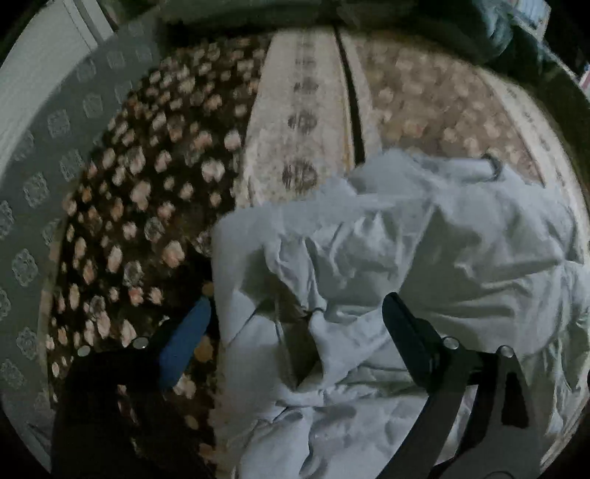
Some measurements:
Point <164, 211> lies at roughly 29.7 cm from the camera.
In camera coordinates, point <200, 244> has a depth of 27.3 cm.
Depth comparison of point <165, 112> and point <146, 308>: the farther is point <165, 112>.
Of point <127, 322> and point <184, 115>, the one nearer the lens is point <127, 322>.
